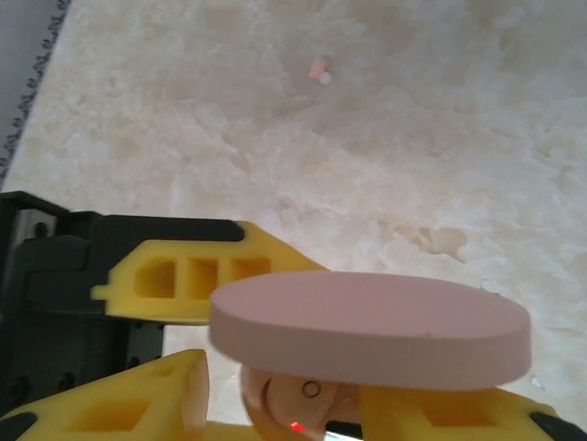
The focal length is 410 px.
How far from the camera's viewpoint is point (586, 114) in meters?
0.338

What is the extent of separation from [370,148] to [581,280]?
0.200 meters

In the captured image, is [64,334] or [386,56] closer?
[64,334]

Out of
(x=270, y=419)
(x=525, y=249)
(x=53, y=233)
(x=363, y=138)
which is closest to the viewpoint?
(x=270, y=419)

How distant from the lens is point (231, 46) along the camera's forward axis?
43.9cm

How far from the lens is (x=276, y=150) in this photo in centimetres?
41.1

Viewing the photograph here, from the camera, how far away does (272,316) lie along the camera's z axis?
0.226 feet

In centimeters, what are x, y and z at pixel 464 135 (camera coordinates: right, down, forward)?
(14.9, -7.4, 36.3)

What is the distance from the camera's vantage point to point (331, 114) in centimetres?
39.9

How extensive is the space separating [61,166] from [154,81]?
157 millimetres

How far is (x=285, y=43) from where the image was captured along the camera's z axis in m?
0.421

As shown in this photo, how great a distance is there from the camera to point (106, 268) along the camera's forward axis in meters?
0.102

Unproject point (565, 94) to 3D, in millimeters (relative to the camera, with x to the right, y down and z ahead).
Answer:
(226, -104, 344)

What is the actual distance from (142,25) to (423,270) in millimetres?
417

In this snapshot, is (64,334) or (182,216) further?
(182,216)

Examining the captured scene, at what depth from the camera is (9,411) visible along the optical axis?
9.6 centimetres

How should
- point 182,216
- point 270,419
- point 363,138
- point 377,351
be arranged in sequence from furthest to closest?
point 182,216 → point 363,138 → point 270,419 → point 377,351

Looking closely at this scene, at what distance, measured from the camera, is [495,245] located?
347mm

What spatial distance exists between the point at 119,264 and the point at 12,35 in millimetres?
594

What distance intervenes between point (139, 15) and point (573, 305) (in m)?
0.532

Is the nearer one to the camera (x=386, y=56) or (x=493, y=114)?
(x=493, y=114)

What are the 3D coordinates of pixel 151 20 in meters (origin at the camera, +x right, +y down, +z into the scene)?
(-0.168, -0.236, 0.474)

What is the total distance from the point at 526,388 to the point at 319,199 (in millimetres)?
229
